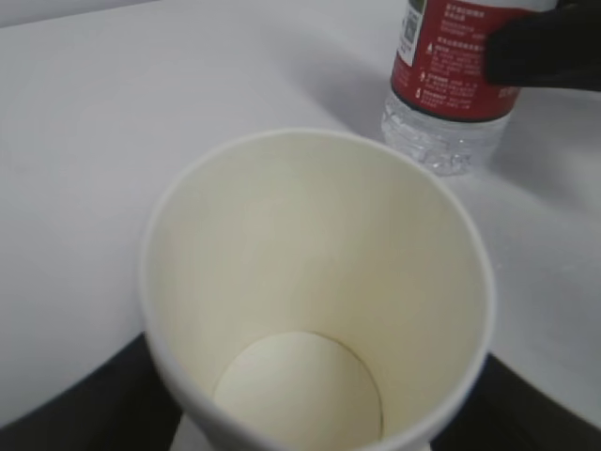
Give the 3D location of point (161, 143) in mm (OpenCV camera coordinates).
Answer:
(-74, -36, 247)

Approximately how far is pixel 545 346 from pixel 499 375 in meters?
0.094

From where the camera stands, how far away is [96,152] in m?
0.238

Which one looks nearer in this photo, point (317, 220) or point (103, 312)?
point (317, 220)

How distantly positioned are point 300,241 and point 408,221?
0.032 m

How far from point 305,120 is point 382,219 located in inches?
6.55

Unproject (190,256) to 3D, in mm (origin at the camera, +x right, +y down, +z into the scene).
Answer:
(-25, 11, 105)

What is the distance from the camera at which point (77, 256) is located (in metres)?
0.186

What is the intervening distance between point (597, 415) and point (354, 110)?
0.648 feet

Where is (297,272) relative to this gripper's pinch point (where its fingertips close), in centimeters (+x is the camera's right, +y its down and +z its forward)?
(-0.3, -1.3, 1.8)

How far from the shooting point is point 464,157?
23.4 centimetres

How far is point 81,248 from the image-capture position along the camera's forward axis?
189 mm

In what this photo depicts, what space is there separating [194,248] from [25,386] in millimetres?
86

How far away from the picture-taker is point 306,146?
0.363 ft

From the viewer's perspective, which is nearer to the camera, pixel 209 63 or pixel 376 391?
pixel 376 391

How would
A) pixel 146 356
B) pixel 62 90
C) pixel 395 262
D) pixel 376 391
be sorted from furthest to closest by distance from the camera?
pixel 62 90, pixel 376 391, pixel 395 262, pixel 146 356

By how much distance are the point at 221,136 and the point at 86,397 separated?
0.192 metres

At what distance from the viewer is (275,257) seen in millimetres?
132

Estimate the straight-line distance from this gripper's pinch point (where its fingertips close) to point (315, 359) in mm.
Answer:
37

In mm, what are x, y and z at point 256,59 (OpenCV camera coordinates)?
(-31, -108, 332)

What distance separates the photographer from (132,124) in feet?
0.852

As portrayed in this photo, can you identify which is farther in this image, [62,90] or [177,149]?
[62,90]

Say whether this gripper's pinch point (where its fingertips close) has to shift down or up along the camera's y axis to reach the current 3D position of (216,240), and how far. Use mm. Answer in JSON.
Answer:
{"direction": "up", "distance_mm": 24}

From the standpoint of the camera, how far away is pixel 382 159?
0.109 meters

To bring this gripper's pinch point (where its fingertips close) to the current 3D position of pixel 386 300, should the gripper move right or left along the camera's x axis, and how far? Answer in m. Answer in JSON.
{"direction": "right", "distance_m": 0.022}

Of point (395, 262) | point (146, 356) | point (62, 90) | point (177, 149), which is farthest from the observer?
point (62, 90)

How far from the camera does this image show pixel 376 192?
0.114m
